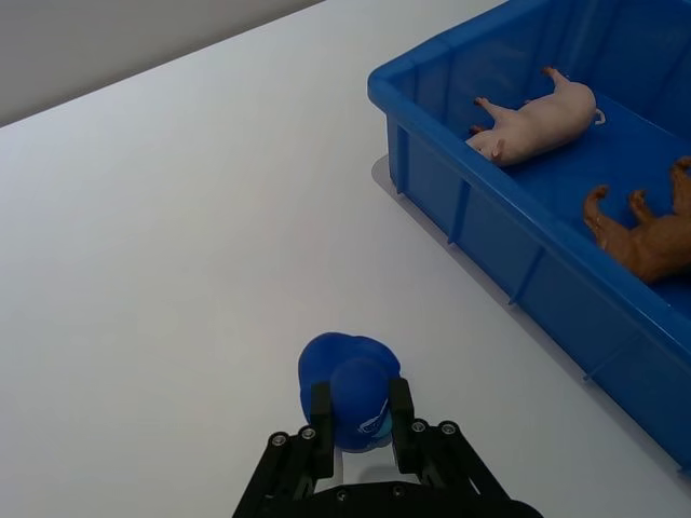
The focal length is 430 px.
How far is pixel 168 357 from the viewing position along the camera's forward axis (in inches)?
8.61

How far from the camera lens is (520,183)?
25.2 cm

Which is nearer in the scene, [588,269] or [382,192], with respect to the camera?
[588,269]

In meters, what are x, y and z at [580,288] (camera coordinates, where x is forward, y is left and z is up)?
(0.162, -0.089, -0.014)

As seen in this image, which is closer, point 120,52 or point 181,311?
point 181,311

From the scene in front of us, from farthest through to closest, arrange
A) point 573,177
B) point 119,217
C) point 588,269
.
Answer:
point 119,217 → point 573,177 → point 588,269

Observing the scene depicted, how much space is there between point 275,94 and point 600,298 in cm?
26.8

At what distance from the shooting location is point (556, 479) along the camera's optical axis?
0.17m

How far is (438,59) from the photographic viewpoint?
0.726ft

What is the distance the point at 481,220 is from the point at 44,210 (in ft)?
0.91

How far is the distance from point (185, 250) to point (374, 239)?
0.11m

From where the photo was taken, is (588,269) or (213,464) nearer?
(588,269)

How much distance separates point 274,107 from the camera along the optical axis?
321mm

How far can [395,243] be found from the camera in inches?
9.62

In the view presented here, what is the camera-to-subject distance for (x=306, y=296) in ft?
0.76

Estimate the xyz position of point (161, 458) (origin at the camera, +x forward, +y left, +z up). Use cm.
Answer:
(19.3, 8.5, -9.4)

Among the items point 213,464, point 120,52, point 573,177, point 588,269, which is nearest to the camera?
point 588,269

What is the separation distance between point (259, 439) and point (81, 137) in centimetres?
26.8

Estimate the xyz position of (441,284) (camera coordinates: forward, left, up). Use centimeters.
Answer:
(22.8, -5.0, -1.7)

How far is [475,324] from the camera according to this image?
0.701ft

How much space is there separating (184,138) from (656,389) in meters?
0.31

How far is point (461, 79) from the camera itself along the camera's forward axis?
24.1 cm

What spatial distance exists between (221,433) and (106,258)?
0.438 feet
